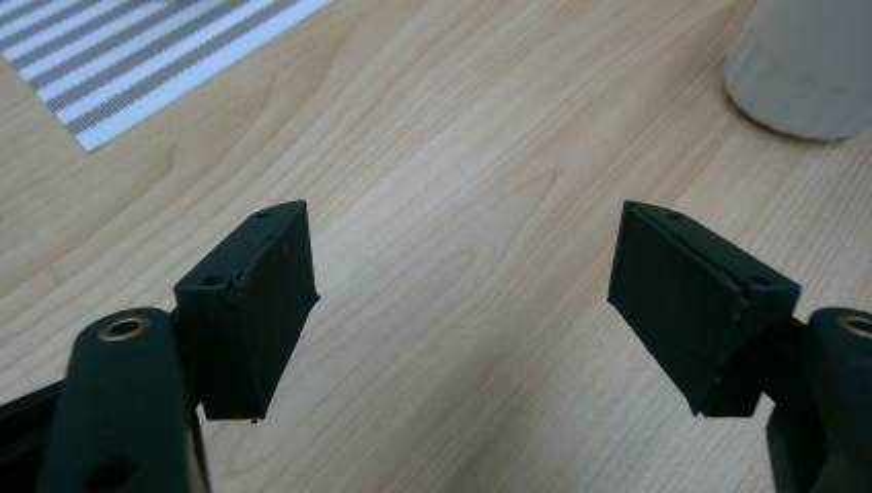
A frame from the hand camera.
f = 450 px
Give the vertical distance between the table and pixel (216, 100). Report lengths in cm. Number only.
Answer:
0.0
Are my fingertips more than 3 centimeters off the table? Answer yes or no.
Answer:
Yes.
